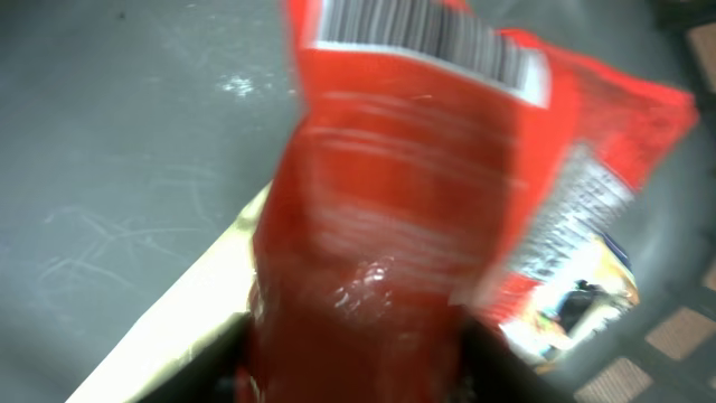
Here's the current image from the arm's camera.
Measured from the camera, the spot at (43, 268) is 11.5 centimeters away.
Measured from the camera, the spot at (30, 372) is 12.3 centimeters away.
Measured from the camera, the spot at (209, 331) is 13.0 centimeters away.
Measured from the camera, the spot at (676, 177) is 14.0 centimeters away.
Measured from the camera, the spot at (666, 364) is 13.3 centimeters away.
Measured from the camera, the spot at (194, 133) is 11.3 centimeters away.
